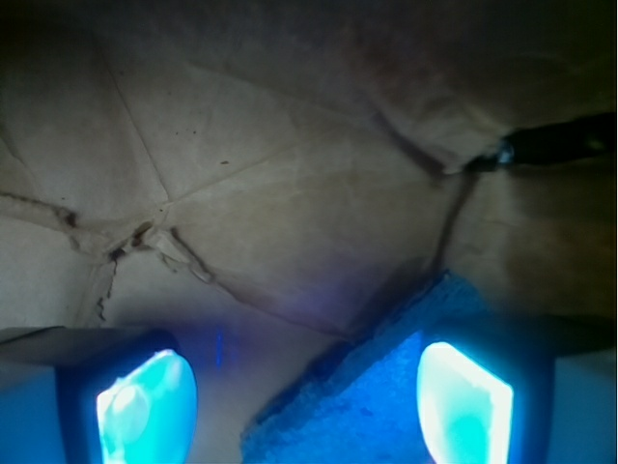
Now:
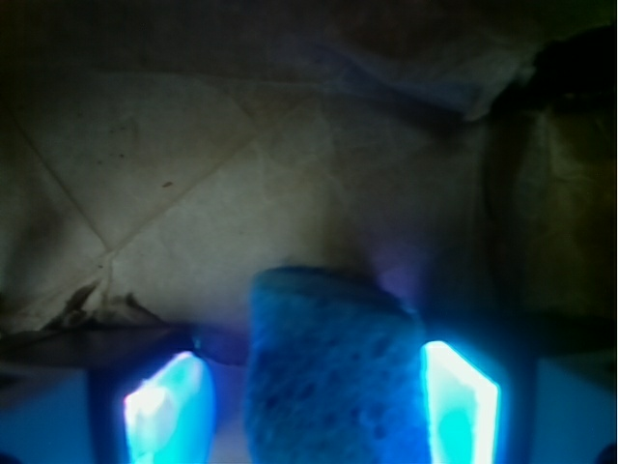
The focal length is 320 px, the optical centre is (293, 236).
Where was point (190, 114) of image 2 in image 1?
[253, 115]
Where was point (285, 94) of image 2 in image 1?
[326, 118]
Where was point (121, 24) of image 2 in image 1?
[216, 33]
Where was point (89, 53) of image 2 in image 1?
[186, 48]
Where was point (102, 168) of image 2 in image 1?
[179, 138]
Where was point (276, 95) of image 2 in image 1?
[319, 117]
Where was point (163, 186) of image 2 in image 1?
[221, 163]
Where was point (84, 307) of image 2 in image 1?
[143, 238]
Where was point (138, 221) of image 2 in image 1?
[198, 184]
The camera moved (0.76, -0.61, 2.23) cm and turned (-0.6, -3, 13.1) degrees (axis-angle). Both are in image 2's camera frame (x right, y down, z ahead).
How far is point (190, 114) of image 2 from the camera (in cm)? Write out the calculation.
Same point in image 1: (253, 115)
Lens distortion: small
Without the rotation = (253, 115) rotated by (0.6, 3, -13.1) degrees = (243, 122)
Shift in x = 243 - 190 = 53 px
Pixels from centre = 243 - 293 = -50 px
Depth = (focal length × move right - pixels from centre × move ahead) / shift = (320 × 0.76 - (-50) × 2.23) / 53 = (243.2 - (-111.5)) / 53 = 354.7 / 53 = 6.7 cm
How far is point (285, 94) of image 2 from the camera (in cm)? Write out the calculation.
Same point in image 1: (326, 118)
Lens distortion: small
Without the rotation = (326, 118) rotated by (0.6, 3, -13.1) degrees = (315, 107)
Shift in x = 315 - 285 = 30 px
Pixels from centre = 315 - 293 = 22 px
Depth = (focal length × move right - pixels from centre × move ahead) / shift = (320 × 0.76 - 22 × 2.23) / 30 = (243.2 - 49.06) / 30 = 194.14 / 30 = 6.5 cm
